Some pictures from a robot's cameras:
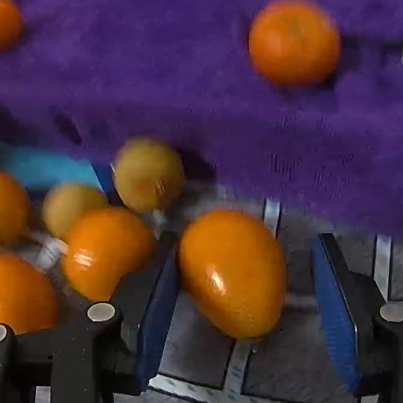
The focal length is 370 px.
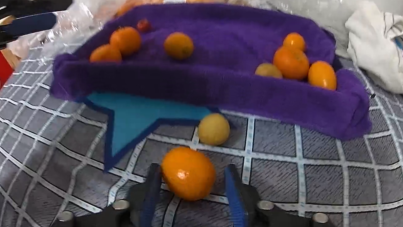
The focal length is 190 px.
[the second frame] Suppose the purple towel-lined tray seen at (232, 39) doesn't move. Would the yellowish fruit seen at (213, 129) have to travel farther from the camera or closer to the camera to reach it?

Farther.

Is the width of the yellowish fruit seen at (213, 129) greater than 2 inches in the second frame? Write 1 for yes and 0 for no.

0

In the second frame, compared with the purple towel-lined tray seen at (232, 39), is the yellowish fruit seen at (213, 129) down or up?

Down.

